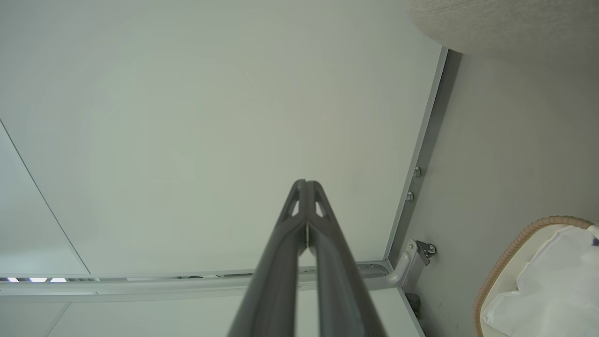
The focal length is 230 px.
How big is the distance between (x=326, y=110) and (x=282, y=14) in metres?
0.246

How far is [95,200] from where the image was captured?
2.187 feet

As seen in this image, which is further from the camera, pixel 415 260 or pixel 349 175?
pixel 415 260

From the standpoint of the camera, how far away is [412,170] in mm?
730

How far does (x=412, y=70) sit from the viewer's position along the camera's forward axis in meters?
0.585

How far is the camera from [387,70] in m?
0.581

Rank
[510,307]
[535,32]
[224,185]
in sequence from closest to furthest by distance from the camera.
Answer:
1. [535,32]
2. [510,307]
3. [224,185]

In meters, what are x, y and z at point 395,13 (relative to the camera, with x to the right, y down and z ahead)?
(0.224, -0.358, 0.522)

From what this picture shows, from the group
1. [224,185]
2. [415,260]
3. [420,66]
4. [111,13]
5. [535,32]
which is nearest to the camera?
[535,32]

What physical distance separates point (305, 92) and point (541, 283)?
1.902ft

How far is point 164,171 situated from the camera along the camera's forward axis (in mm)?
648

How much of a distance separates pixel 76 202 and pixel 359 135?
0.862 metres

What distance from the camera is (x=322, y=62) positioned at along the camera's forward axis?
1.844ft

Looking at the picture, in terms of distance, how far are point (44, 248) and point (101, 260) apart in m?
0.181

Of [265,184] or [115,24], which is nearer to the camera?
[115,24]

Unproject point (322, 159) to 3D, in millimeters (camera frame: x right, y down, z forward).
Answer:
(69, -25, 686)

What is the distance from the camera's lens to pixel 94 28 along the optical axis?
1.562ft

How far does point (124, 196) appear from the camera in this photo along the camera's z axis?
67.2 cm

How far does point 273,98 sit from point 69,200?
68.1 centimetres

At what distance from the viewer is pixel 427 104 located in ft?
2.067

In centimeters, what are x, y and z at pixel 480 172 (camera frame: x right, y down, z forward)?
(44.1, 1.1, 54.8)

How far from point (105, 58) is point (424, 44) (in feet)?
2.484

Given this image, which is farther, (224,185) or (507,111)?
(224,185)
